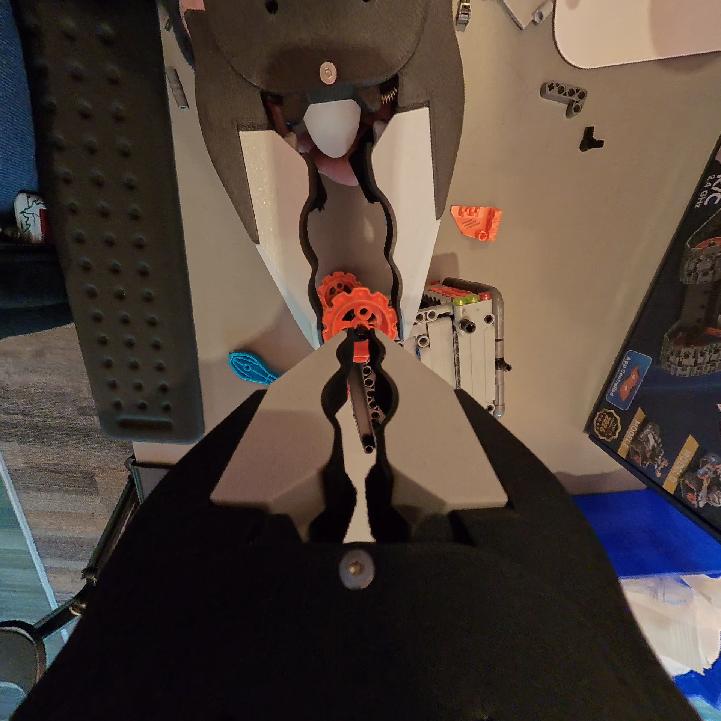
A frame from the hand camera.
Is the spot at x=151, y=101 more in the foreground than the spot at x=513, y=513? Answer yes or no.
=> No
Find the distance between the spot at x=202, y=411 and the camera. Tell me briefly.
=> Roughly 318 mm from the viewpoint.
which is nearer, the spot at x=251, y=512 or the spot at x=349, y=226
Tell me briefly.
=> I'd say the spot at x=251, y=512.
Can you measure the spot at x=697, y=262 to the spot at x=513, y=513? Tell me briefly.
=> Best guess: 310 mm.
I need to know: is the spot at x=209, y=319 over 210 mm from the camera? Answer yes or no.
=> Yes
